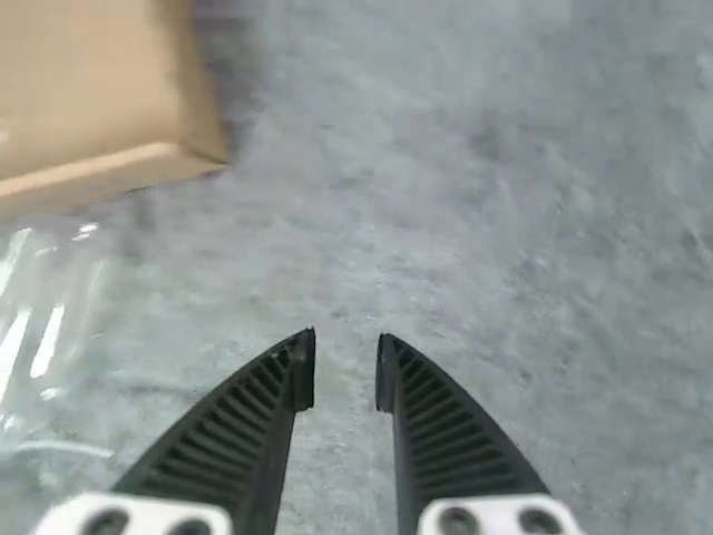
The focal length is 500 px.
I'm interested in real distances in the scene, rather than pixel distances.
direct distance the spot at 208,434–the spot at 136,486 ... 17 mm
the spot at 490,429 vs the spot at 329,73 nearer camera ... The spot at 490,429
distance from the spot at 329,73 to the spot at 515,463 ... 178 mm
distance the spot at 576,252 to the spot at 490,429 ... 137 mm
